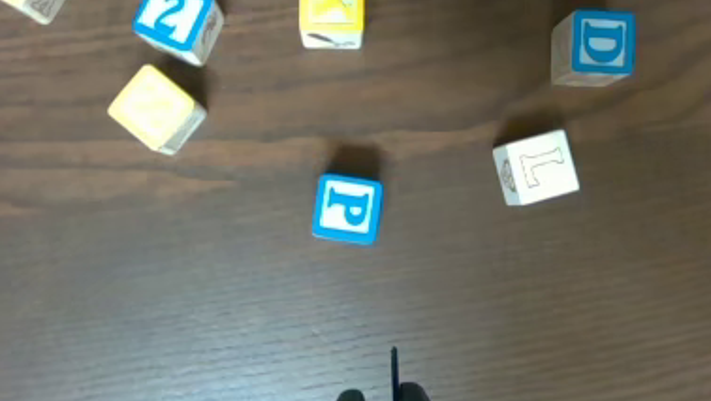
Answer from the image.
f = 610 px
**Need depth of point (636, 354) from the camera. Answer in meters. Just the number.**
0.324

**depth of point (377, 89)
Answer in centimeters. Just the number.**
32.3

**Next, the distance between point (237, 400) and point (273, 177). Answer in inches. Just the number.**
4.6

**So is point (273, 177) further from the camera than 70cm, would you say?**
no

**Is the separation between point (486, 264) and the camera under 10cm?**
no

